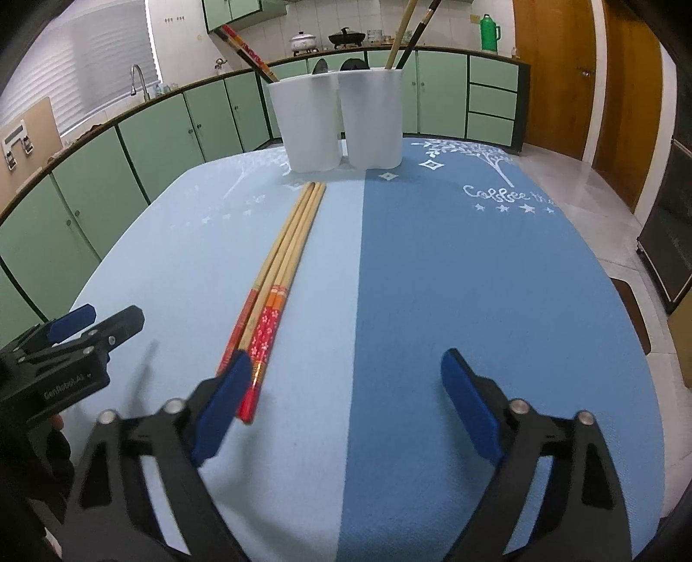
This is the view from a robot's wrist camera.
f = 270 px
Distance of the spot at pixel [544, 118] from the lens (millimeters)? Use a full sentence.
The range from the camera to the spot at pixel [544, 118] is 1596 millimeters.

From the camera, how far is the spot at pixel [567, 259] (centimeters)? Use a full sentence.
Relative to the camera, the spot at pixel [567, 259] sits at a depth of 16.7 centimeters.

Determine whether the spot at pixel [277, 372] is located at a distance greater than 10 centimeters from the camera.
Yep

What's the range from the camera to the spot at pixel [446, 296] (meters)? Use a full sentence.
In this image, the depth of the spot at pixel [446, 296] is roughly 0.159 meters.

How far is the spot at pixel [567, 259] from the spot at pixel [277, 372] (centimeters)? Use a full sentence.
The straight-line distance between the spot at pixel [567, 259] and the spot at pixel [277, 372] is 23.9 centimeters.

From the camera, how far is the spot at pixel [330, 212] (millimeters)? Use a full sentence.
In this image, the depth of the spot at pixel [330, 212] is roughly 237 millimeters.

